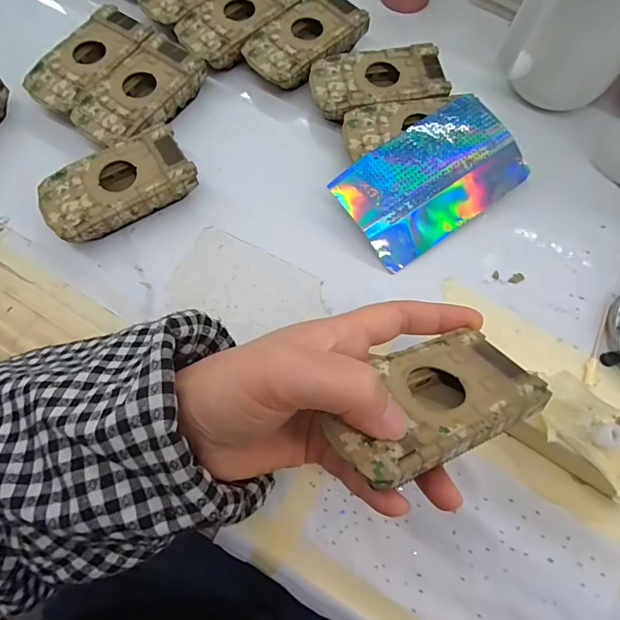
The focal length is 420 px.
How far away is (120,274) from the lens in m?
0.273

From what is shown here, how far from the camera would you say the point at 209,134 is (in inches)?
12.32

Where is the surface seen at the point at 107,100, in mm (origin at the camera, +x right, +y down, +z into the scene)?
(-143, -148, 290)

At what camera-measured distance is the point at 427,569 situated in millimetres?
222

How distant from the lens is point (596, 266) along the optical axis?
11.11 inches

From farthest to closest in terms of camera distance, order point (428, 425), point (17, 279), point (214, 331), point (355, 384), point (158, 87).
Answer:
1. point (158, 87)
2. point (17, 279)
3. point (214, 331)
4. point (428, 425)
5. point (355, 384)

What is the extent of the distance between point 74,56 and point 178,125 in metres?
0.091

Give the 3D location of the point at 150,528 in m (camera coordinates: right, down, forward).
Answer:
(-0.062, 0.085, 0.162)

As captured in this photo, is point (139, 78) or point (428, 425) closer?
point (428, 425)

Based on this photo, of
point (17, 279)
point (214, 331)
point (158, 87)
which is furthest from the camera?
point (158, 87)

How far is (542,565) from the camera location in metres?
0.224

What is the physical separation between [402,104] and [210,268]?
17.7cm

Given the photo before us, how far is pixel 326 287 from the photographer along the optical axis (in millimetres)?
275

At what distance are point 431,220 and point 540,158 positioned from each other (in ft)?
0.364

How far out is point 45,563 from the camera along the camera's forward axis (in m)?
0.183

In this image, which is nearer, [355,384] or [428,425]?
[355,384]

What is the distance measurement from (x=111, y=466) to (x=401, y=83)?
30.2 centimetres

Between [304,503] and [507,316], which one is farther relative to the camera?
[507,316]

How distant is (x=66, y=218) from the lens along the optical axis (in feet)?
0.857

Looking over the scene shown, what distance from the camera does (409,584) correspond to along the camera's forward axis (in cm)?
21.9

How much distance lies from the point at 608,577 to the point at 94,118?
41.6cm

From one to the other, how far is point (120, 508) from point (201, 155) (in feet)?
0.782

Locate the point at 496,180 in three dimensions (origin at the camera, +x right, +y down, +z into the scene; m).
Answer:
(0.126, -0.088, 0.283)
